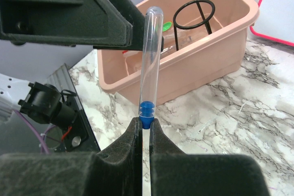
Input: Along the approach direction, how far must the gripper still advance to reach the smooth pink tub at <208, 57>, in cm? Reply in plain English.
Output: Along where the gripper points, the separation between its tips and the smooth pink tub at <208, 57> is 17.3 cm.
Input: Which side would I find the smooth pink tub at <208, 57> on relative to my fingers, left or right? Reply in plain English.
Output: To line up with the smooth pink tub at <208, 57>, the gripper must shift right.
